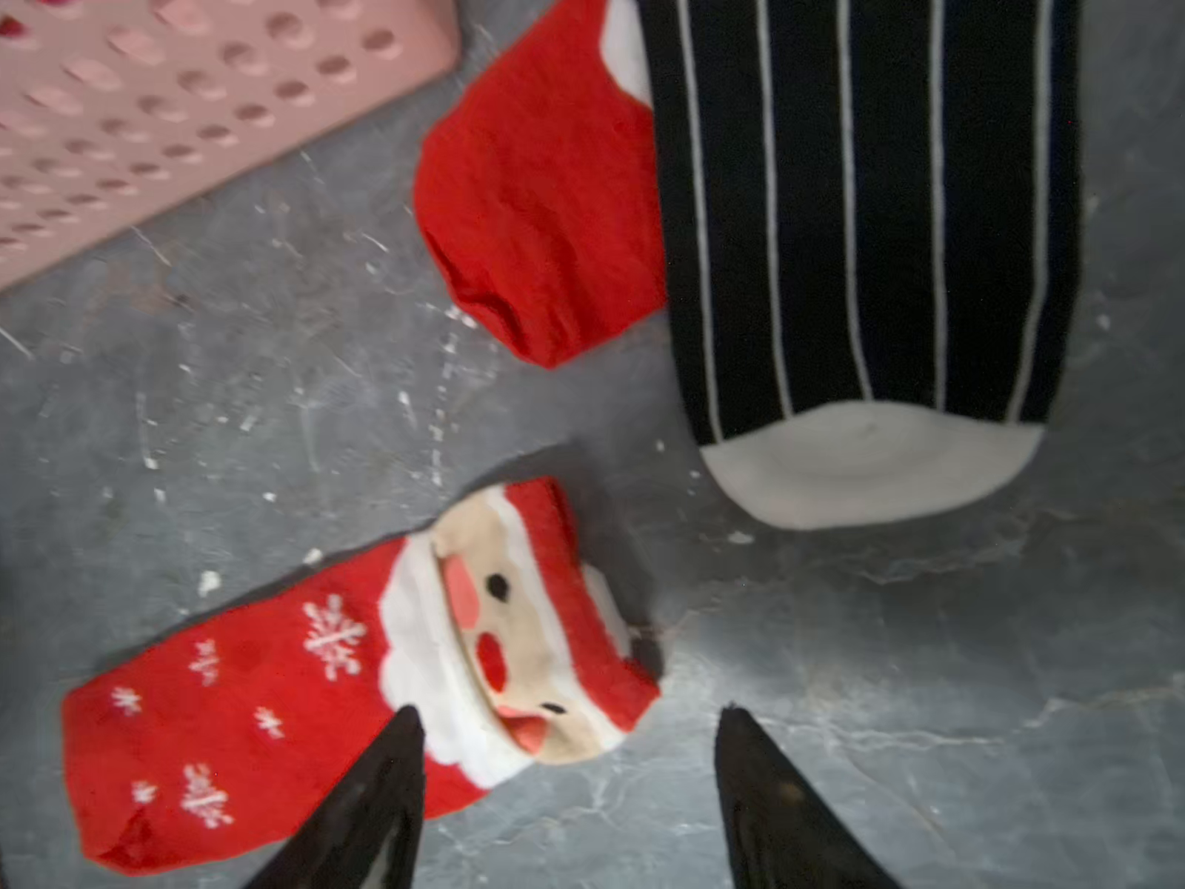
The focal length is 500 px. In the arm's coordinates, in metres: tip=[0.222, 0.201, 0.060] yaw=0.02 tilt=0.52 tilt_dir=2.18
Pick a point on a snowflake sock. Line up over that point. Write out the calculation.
Snowflake sock: at (538, 192)
Spot straight below the gripper: (626, 643)
Gap right in the image ≈ -0.027 m
Gap up in the image ≈ 0.115 m
Image right, in the arm's axes = (cos(yaw), sin(yaw)) = (cos(0.02), sin(0.02)) = (1.000, 0.020)
Image up, in the arm's axes = (-sin(yaw), cos(yaw)) = (-0.020, 1.000)
Move = gap right × image right + gap up × image up = -0.027 × (1.000, 0.020) + 0.115 × (-0.020, 1.000) = (-0.029, 0.114) m
New position = tip + move = (0.222, 0.201) + (-0.029, 0.114) = (0.193, 0.315) m
Distance to move = √((-0.029)² + 0.114²) = 0.118 m
Lined up before the move (within 0.02 m)? 0.118 ≥ 0.02, so no
